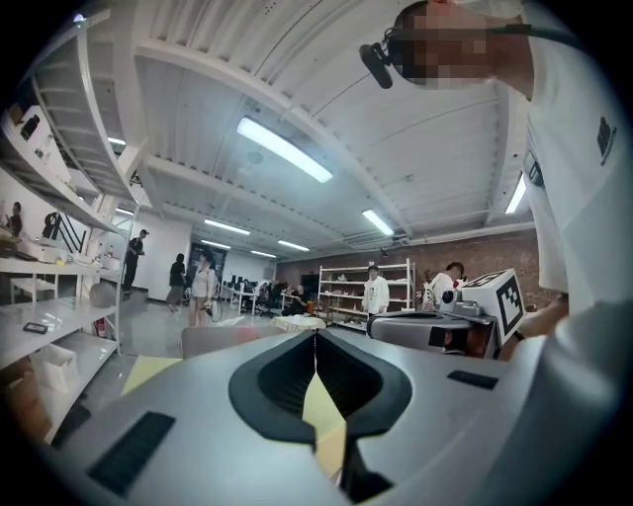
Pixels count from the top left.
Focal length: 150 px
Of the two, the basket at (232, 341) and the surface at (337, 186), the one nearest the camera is the basket at (232, 341).
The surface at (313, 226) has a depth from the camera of 4.10 meters.
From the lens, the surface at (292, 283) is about 5.98 meters away.
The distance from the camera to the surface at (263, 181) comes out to 2.54 meters.
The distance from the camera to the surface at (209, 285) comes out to 2.19 meters.
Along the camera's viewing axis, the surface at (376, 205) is 2.97 meters out.
